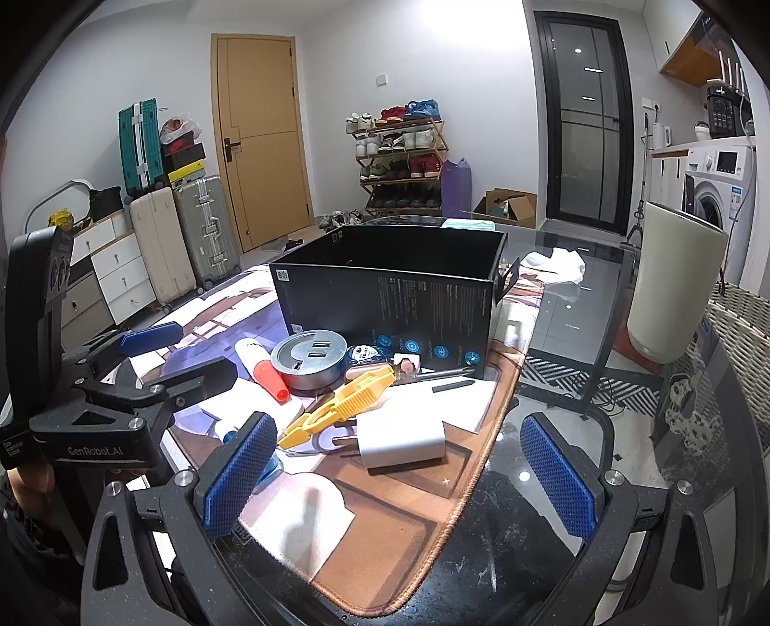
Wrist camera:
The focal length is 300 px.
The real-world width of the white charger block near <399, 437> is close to 4.2 cm.
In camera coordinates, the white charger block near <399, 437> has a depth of 13.6 cm.
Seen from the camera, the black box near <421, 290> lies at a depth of 18.1 cm.
